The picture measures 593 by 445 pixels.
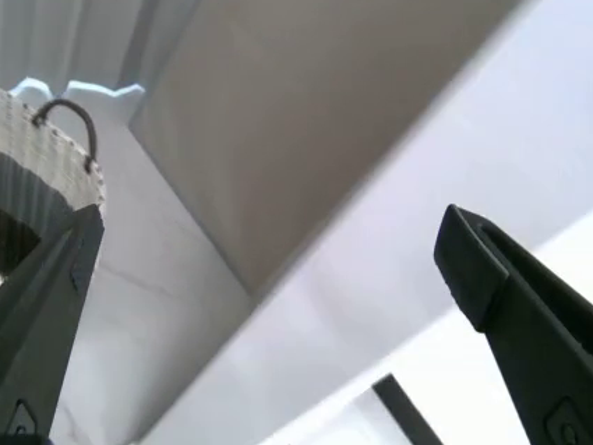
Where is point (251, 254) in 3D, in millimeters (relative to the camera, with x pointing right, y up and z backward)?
(-140, -97, -1358)

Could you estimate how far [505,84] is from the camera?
39.7 centimetres

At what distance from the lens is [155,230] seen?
4.387ft

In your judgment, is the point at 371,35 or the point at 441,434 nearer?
the point at 371,35

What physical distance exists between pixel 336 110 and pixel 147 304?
0.705 metres

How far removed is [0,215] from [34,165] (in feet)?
0.630

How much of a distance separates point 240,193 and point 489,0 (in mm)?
770

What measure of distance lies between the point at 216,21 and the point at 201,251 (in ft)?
2.307

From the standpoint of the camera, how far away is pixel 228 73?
4.397 ft

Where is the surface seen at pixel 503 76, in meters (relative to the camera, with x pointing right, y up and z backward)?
(0.169, 0.121, -0.398)

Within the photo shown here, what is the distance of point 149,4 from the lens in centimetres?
147.7

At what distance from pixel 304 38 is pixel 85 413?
1.043m

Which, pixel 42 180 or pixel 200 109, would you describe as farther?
pixel 200 109

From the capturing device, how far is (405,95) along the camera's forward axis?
41.59 inches

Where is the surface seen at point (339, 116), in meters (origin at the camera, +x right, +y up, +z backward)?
(0.102, 0.264, -1.149)

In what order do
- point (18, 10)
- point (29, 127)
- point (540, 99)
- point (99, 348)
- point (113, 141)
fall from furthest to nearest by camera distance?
point (113, 141) → point (18, 10) → point (99, 348) → point (29, 127) → point (540, 99)

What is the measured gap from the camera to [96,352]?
100.4 centimetres

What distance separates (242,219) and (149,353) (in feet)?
1.583

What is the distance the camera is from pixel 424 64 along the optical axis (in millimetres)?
1026

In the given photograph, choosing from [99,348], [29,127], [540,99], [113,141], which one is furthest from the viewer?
[113,141]

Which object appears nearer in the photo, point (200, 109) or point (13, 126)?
point (13, 126)

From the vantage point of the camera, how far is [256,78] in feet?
4.208

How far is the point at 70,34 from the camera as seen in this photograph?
134.7cm
